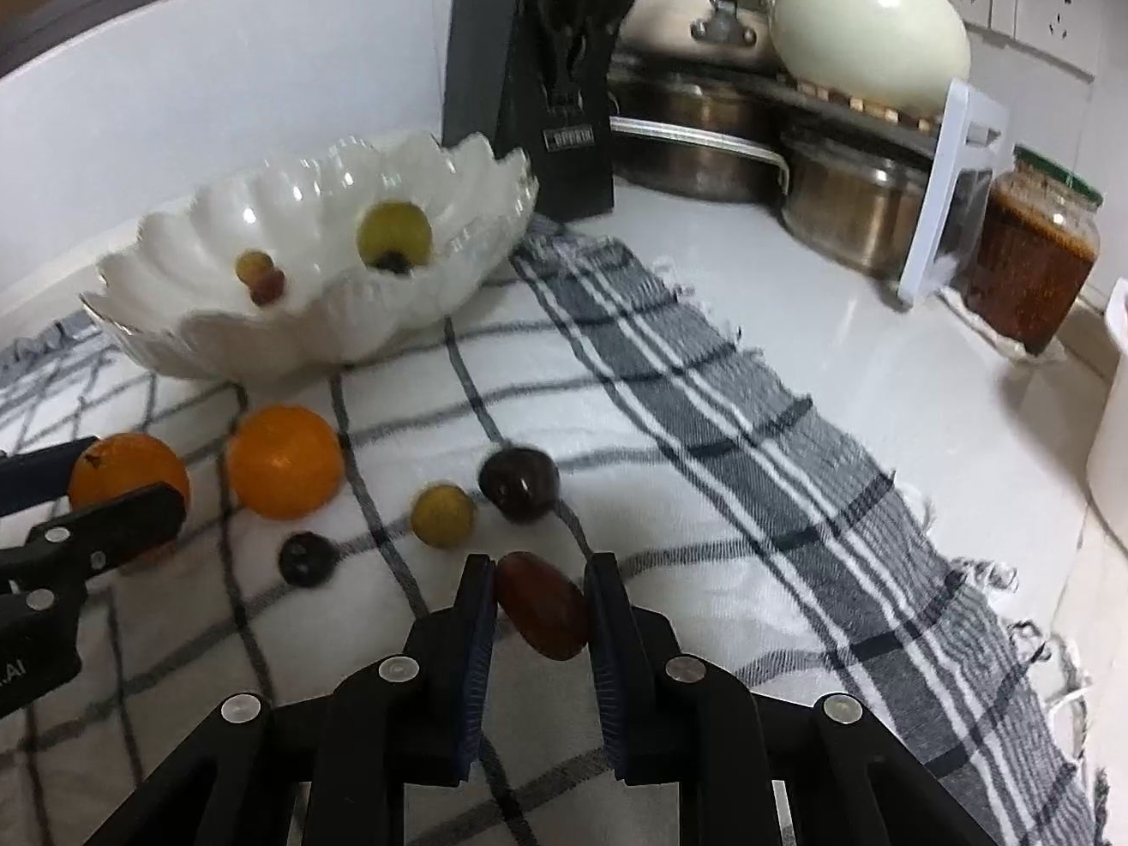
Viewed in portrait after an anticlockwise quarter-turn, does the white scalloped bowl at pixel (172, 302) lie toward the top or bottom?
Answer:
bottom
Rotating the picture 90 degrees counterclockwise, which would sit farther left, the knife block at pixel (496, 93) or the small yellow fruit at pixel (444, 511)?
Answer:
the knife block
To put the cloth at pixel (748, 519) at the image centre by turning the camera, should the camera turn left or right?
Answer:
right
